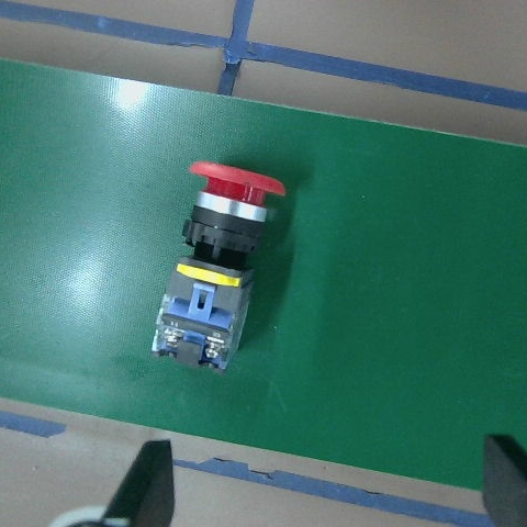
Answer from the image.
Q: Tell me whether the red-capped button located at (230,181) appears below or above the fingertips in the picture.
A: The red-capped button located at (230,181) appears above the fingertips in the picture.
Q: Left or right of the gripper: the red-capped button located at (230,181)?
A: Left, that's it.
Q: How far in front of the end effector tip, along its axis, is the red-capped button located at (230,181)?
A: 45 mm forward.
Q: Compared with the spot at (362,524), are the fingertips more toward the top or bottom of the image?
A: The fingertips are closer to the top edge than the spot at (362,524).
